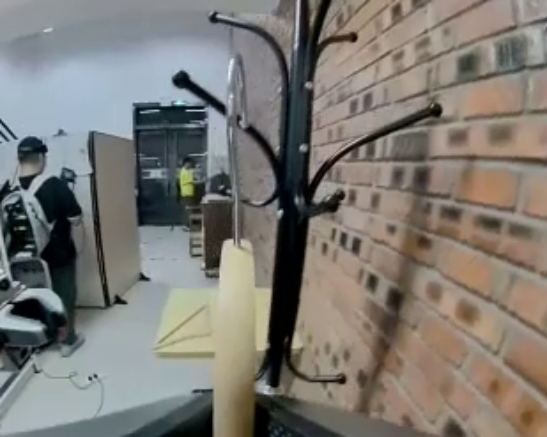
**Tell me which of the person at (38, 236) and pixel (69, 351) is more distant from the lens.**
It's pixel (69, 351).

